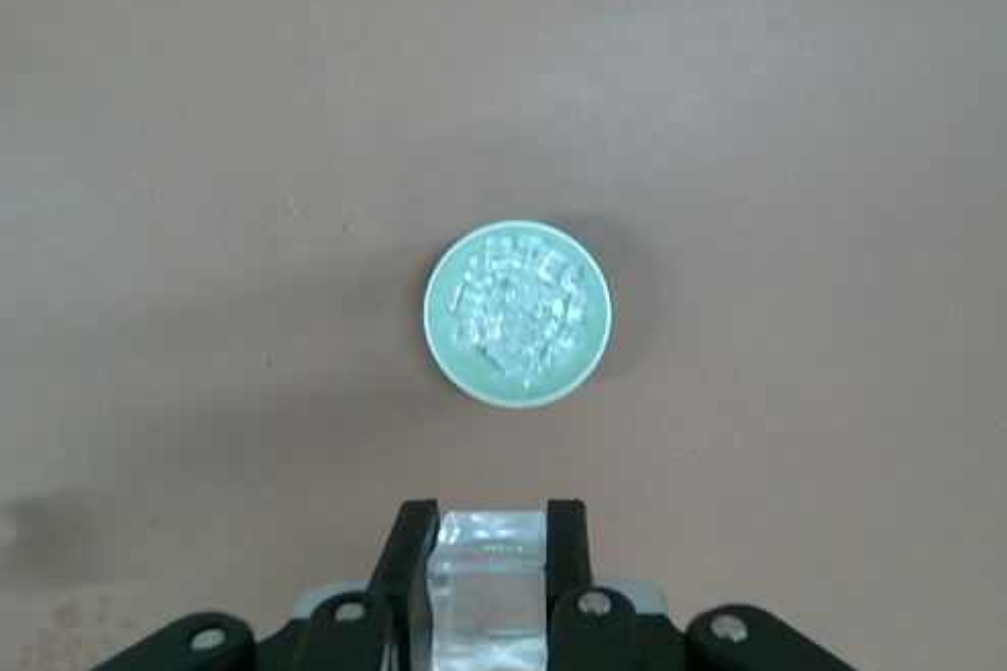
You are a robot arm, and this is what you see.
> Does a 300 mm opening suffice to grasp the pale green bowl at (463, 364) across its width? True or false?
True.
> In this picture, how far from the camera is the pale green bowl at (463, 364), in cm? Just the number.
58.4
